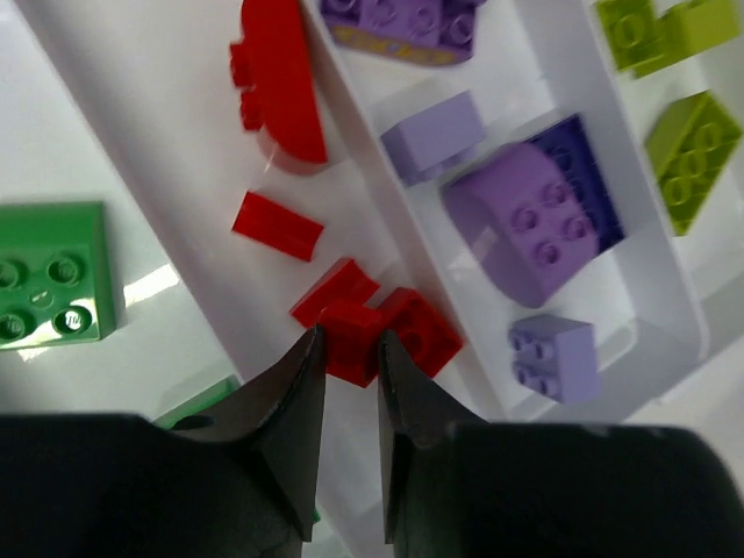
To be level with the small red lego at pixel (x=264, y=221), the gripper must still advance 4.2 cm.
Measured left/right from the fingertips, the small red lego at pixel (x=264, y=221) sits 3.4 cm left.
In this image, the green brick at pixel (x=55, y=276) sits on the gripper's left.
Depth-wise, along the approach, the green brick at pixel (x=55, y=276) lies in front of the fingers by 1.1 cm.
